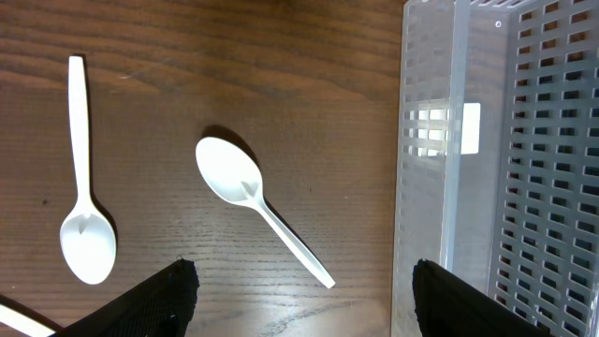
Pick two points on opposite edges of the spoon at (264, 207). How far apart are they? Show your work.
Actual size ~ 14.7 cm
Edges: (199, 142), (321, 264)
Size in pixels = sqrt((321 - 199)**2 + (264 - 142)**2) = 173 px
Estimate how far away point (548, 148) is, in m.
0.239
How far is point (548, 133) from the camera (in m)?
0.239
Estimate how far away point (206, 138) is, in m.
0.227
